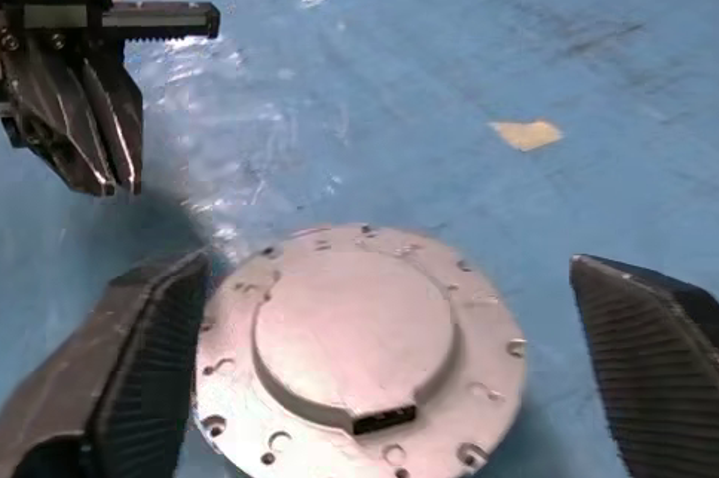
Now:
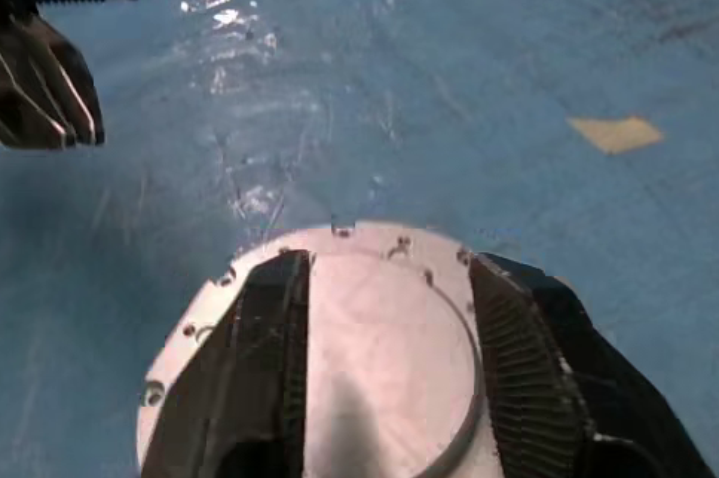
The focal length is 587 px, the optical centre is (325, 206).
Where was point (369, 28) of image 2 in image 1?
[322, 47]
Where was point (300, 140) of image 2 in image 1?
[267, 146]
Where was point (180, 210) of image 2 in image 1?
[166, 208]
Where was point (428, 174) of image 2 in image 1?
[376, 171]
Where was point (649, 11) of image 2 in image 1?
[556, 30]
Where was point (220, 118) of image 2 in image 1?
[194, 128]
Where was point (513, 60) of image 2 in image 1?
[445, 73]
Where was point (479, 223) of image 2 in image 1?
[418, 209]
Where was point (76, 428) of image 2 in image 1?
hidden
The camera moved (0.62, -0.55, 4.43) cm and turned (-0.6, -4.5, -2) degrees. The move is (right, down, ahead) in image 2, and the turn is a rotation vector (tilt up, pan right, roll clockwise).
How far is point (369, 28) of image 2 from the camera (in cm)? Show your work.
In image 1: (322, 47)
Lens distortion: small
Without the rotation = (322, 47) rotated by (0.6, 4.5, 2) degrees = (374, 41)
Parallax in y = 41 - 28 = 13 px
Pixels from centre = 41 - 206 = -165 px
Depth = (focal length * move down - pixels from centre * move ahead) / parallax = (587 * (-0.55) - (-165) * 4.43) / 13 = (-322.85 - (-730.95)) / 13 = 408.1 / 13 = 31.4 cm
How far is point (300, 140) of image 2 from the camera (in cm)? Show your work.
In image 1: (267, 146)
Lens distortion: small
Without the rotation = (267, 146) rotated by (0.6, 4.5, 2) degrees = (315, 139)
Parallax in x = 315 - 300 = 15 px
Pixels from centre = 315 - 325 = -10 px
Depth = (focal length * move right - pixels from centre * move ahead) / parallax = (587 * 0.62 - (-10) * 4.43) / 15 = (363.94 - (-44.3)) / 15 = 408.24 / 15 = 27.2 cm
